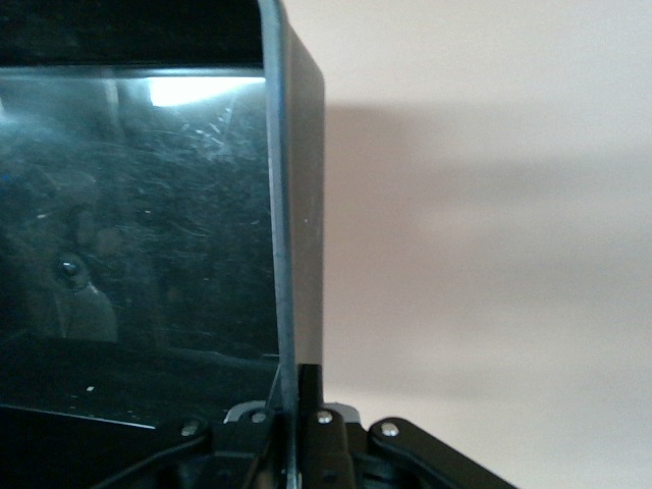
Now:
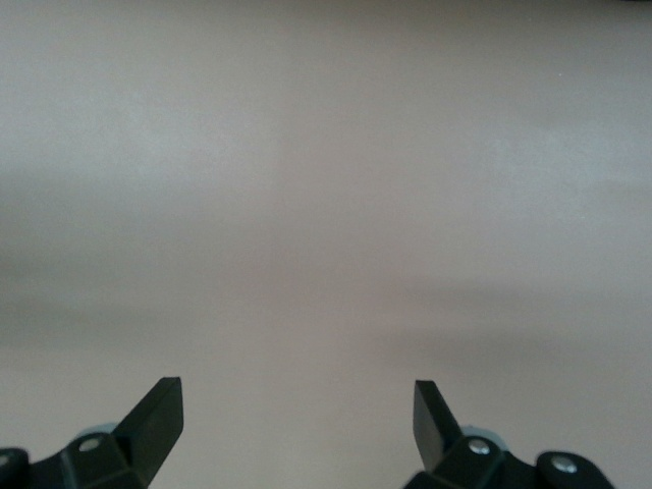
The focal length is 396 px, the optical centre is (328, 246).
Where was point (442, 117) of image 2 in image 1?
out of view
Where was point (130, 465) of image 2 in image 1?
on the gripper
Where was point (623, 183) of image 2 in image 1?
out of view
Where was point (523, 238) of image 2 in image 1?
out of view
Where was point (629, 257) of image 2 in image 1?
out of view
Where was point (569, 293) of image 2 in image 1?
out of view
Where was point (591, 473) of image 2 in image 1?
on the gripper
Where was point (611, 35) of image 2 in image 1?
out of view
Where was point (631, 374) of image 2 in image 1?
out of view
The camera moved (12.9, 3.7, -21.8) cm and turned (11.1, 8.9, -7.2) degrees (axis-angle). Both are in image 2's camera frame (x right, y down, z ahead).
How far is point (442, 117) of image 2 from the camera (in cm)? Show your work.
Match in image 1: out of view, so can't triangulate
Depth ≈ 51.9 cm
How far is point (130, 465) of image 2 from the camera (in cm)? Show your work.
Match in image 1: it moves with the camera, so can't triangulate
Depth ≈ 11.2 cm
